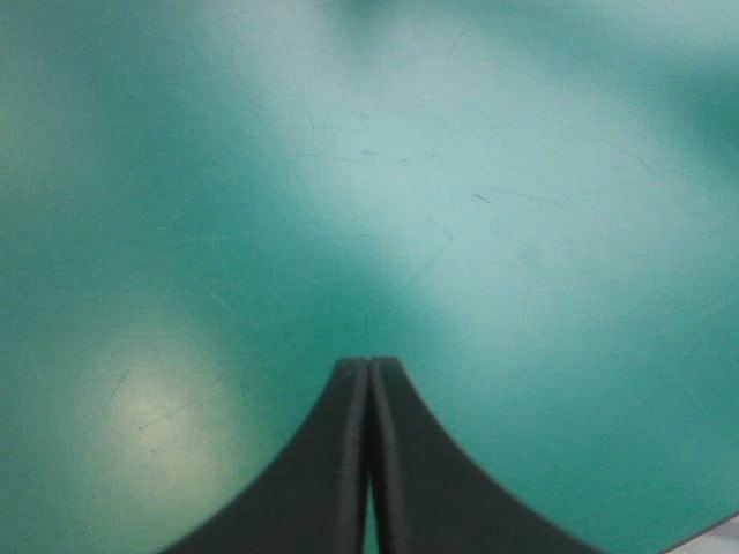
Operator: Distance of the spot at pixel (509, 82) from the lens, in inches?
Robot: 11.2 inches
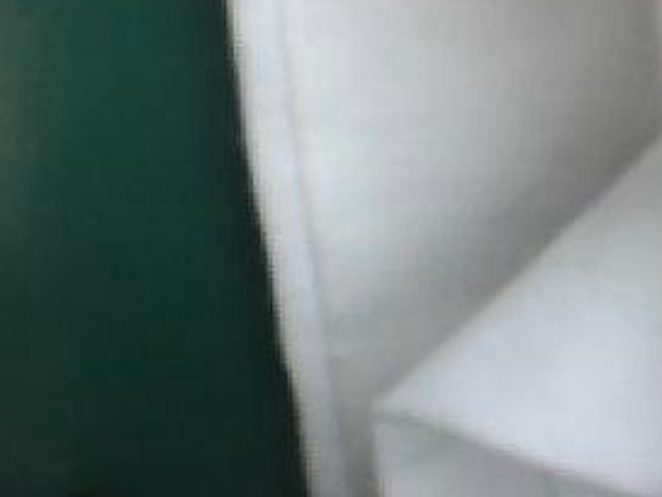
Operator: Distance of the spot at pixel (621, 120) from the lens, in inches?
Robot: 4.4 inches
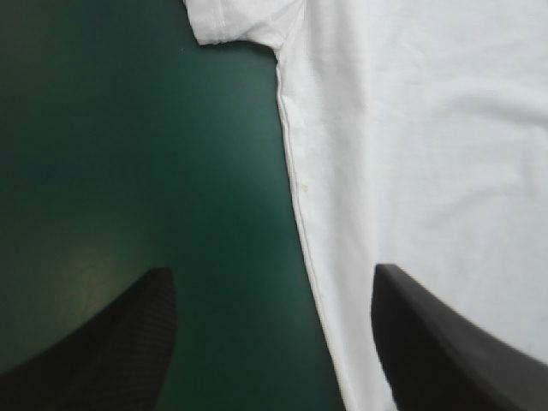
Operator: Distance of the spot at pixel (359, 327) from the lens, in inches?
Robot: 11.8 inches
